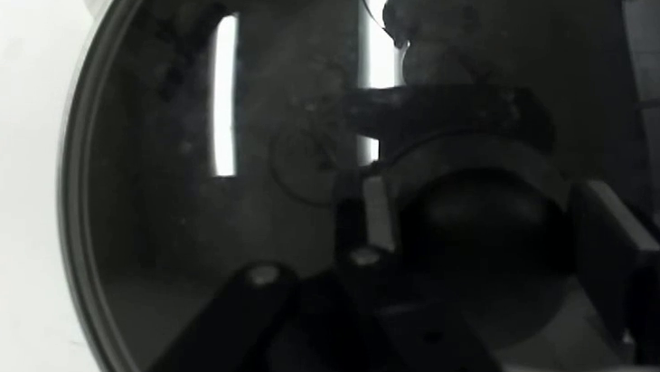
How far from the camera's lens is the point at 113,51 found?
21.7 centimetres

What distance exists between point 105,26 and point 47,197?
153mm

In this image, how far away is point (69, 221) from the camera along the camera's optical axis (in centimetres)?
22.6

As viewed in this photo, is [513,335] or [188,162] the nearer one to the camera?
[513,335]

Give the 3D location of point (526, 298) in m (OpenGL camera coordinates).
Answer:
(0.048, -0.027, -0.162)

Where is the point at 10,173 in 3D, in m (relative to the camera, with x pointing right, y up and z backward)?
(-0.158, 0.007, -0.337)

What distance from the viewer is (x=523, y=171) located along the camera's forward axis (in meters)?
0.166

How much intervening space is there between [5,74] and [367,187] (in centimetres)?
24.1

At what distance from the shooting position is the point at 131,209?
0.230 m

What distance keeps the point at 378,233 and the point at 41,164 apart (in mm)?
249

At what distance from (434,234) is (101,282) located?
0.123m

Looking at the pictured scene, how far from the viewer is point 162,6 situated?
8.54 inches

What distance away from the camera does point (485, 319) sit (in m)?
0.160

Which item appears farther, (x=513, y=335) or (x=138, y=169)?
(x=138, y=169)

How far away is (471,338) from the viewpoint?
0.097 meters

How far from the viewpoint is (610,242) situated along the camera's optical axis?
143mm

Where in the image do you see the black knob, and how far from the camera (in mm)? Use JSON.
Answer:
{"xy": [480, 210], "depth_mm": 160}

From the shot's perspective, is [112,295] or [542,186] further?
[112,295]
